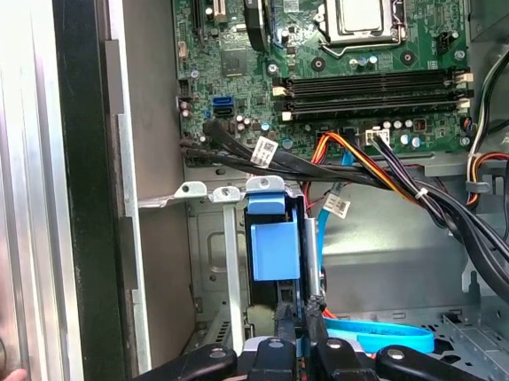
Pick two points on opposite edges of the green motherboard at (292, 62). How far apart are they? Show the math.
Real span: about 24.5 cm
Edges: (178, 62), (466, 62)
Span in the image = 466 - 178 = 288 px
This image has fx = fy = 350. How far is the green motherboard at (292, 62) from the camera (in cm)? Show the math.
Depth = focal length * real span / span in the image = 350 * 24.5 / 288 = 29.8 cm
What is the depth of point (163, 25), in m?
0.276
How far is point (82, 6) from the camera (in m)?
0.143
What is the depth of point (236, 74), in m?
0.299
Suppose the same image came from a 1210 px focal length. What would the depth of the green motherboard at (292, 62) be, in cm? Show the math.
Depth = focal length * real span / span in the image = 1210 * 24.5 / 288 = 102.9 cm
